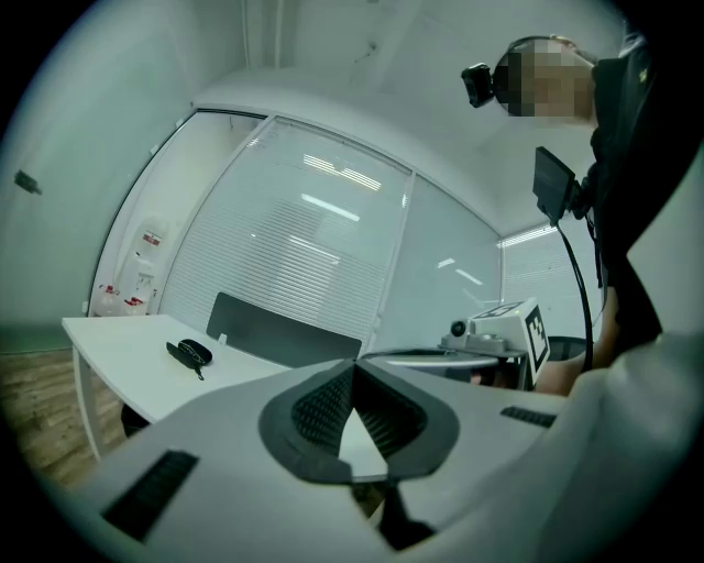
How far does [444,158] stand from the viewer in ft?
4.306

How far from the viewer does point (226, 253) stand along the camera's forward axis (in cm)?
72.9

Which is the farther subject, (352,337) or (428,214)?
(428,214)

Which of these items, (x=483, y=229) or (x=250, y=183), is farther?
(x=483, y=229)

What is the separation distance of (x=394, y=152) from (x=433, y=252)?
874mm

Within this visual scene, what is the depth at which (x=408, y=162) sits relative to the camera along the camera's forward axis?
1.154 metres

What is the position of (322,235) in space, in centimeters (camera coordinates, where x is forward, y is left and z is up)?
(88.2, 16.3, 24.1)

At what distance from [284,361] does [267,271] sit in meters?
0.446

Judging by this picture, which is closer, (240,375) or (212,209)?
(240,375)

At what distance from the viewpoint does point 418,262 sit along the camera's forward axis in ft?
3.398

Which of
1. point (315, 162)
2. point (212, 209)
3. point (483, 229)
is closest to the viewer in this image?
point (212, 209)

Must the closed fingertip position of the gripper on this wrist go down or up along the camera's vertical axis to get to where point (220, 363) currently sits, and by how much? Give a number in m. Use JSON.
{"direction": "down", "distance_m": 0.264}

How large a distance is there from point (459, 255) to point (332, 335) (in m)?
1.104

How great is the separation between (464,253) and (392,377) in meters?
1.441

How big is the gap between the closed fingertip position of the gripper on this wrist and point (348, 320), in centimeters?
75.7

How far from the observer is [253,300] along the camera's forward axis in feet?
2.417

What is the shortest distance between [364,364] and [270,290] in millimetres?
785

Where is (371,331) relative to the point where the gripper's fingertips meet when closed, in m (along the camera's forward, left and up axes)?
(0.764, -0.092, -0.226)

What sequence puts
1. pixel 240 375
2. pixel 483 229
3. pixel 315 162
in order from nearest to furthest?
1. pixel 240 375
2. pixel 315 162
3. pixel 483 229

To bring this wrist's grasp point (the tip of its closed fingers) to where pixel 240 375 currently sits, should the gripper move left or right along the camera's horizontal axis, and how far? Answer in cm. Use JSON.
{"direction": "left", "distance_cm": 41.3}

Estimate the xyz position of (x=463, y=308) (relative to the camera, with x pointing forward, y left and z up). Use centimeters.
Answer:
(110.1, -82.8, -21.3)

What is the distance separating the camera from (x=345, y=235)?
3.014 ft

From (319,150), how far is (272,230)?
683mm

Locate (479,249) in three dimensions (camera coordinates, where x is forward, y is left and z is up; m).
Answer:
(1.259, -1.122, 0.275)

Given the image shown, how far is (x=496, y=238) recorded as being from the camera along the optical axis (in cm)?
139.4

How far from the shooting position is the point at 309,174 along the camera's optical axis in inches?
36.11

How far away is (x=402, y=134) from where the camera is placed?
1.208 meters
